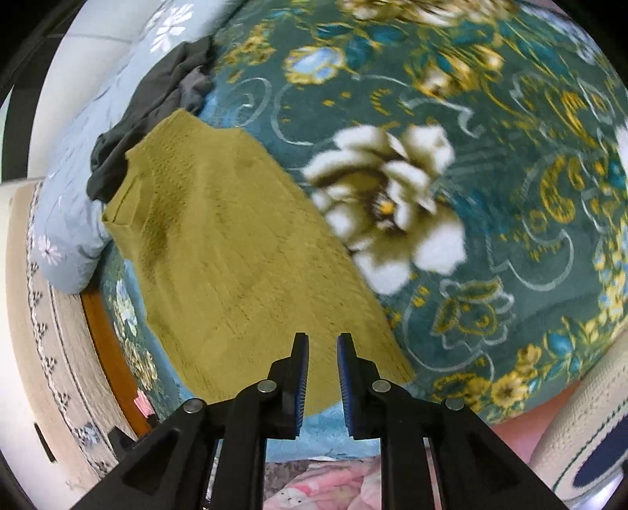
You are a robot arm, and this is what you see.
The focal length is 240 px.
estimated depth of the spot at (440, 199) - 16.9 cm
the spot at (380, 246) distance from viewpoint - 20.2 cm
estimated depth of the spot at (243, 134) - 24.7 cm
the spot at (388, 321) depth - 21.0 cm
nearest to cam (the spot at (459, 161)|the spot at (234, 309)) - The spot at (459, 161)
distance from camera to the spot at (338, 107) - 19.4 cm
the spot at (234, 309) / the spot at (243, 134) distance - 21.6 cm
line length the spot at (388, 321) to the spot at (440, 199) - 11.6 cm
